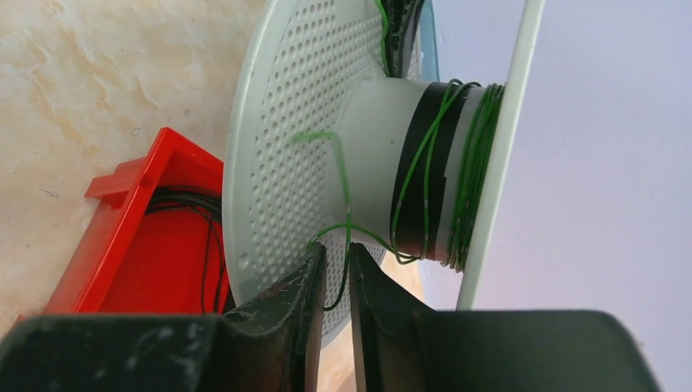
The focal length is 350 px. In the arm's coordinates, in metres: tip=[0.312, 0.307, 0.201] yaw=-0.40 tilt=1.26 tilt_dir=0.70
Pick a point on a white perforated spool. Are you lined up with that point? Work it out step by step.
White perforated spool: at (313, 52)
Going straight down, the gripper lands at: (133, 247)
Error right in the picture ≈ -0.037 m, after correcting for the viewing angle (in raw pixels, the point is right of the landing spot)
Error up in the picture ≈ 0.065 m
Picture right, in the arm's axes = (cos(yaw), sin(yaw)) = (cos(-0.40), sin(-0.40)) = (0.921, -0.389)
Picture up, in the arm's axes = (-sin(yaw), cos(yaw)) = (0.389, 0.921)
Move = error right · picture right + error up · picture up = -0.037 · (0.921, -0.389) + 0.065 · (0.389, 0.921) = (-0.009, 0.074) m
Target = tip + move = (0.312, 0.307) + (-0.009, 0.074) = (0.303, 0.381) m
Length of the move = √((-0.009)² + 0.074²) = 0.075 m
Lined up (within 0.02 m)? 0.075 ≥ 0.02, so no
